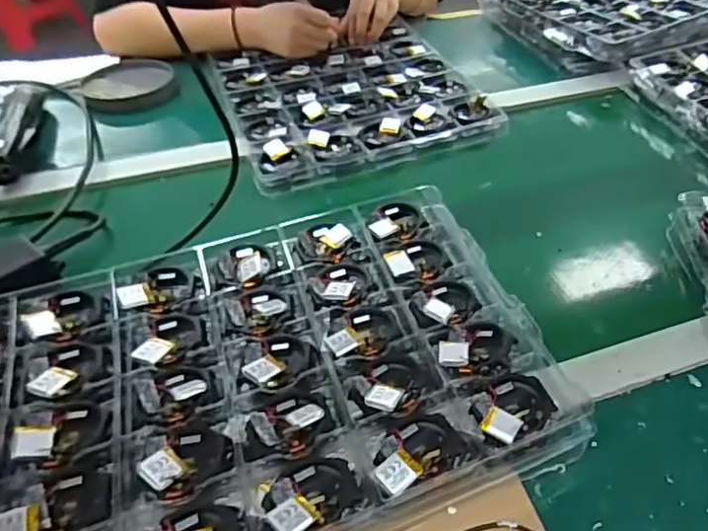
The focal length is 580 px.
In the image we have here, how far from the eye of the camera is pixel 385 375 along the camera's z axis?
0.423 m

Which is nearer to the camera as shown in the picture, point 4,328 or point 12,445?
point 12,445

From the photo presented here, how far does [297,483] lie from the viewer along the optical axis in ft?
1.208

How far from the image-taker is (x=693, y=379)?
0.403 m

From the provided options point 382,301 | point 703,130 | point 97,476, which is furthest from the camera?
point 703,130

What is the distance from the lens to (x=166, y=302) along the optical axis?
521 millimetres

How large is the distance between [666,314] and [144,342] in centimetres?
42.0

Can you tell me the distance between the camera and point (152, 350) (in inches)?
18.92

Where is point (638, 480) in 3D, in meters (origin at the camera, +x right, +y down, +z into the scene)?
(0.192, 0.146, 0.358)

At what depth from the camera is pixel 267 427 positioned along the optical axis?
40.0 cm

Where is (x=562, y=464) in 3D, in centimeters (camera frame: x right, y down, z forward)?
(14.2, 13.6, 37.1)

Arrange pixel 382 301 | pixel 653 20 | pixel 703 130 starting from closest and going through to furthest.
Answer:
1. pixel 382 301
2. pixel 703 130
3. pixel 653 20

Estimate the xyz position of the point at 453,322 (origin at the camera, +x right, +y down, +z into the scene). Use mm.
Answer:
(79, 44, 444)

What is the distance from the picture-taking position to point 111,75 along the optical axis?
2.877 feet

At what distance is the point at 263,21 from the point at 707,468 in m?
0.779

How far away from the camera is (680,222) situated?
0.501m

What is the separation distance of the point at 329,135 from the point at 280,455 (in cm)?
42.4

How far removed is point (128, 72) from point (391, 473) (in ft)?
2.369

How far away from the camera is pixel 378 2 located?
895 millimetres

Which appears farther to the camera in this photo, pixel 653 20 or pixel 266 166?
pixel 653 20

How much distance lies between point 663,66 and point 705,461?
1.813 ft

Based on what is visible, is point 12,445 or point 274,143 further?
point 274,143

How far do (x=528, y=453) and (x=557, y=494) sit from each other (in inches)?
1.29
